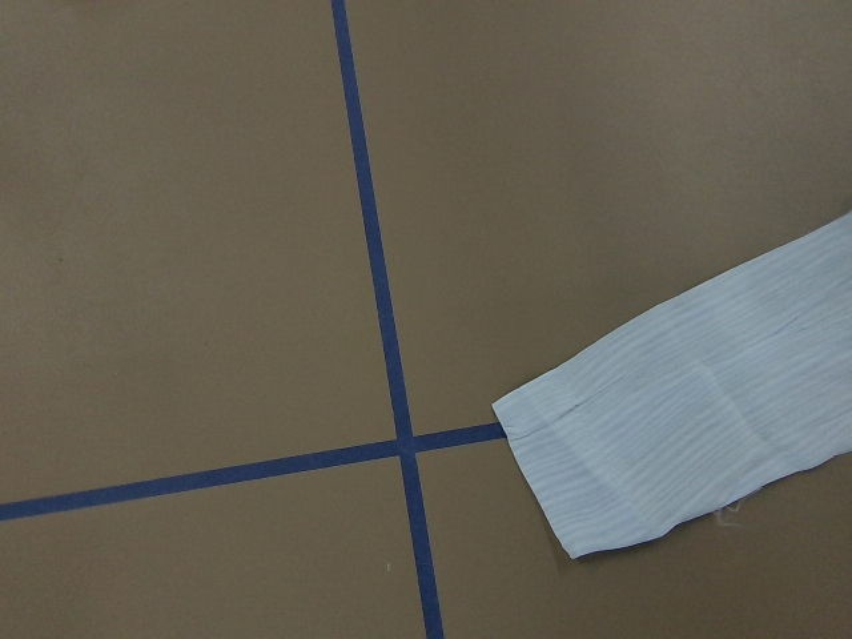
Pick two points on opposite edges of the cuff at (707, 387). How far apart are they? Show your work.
Physical span ≈ 12.3 cm
Edges: (666, 301), (756, 490)
Span in the image = √((756 - 666)² + (490 - 301)²) = 209 px
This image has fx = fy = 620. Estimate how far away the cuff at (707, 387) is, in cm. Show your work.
Depth = focal length · physical span / span in the image = 620 · 12.3 / 209 = 36.5 cm
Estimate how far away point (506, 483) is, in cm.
36.9
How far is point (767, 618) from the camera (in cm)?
34.8
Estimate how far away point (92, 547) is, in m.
0.366
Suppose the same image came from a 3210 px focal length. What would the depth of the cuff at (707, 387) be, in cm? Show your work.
Depth = focal length · physical span / span in the image = 3210 · 12.3 / 209 = 188.9 cm
